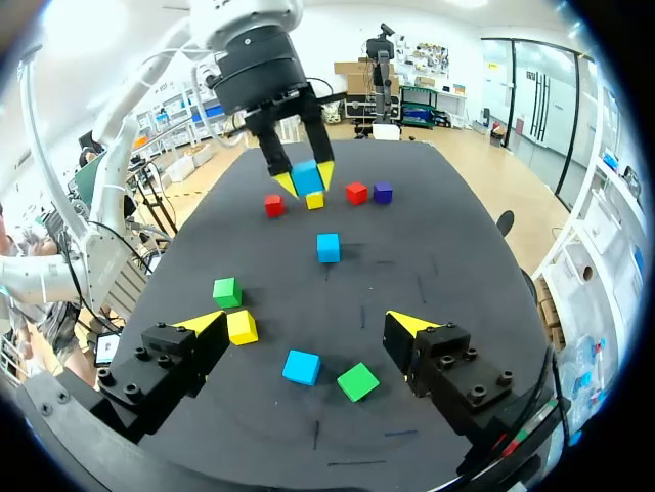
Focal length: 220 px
- In terms of distance to the camera, which is greater: the spot at (188, 210) or the spot at (443, 246)?
= spot at (188, 210)
- What's the spatial distance between the spot at (188, 210) and the spot at (184, 112), in metres? A rough figure will do.
= 3.4
- distance camera the spot at (165, 190)
Use metres. A rough figure will do.
= 2.5
- Which has the lower depth value, the spot at (452, 146) or the spot at (427, 391)?
= spot at (427, 391)
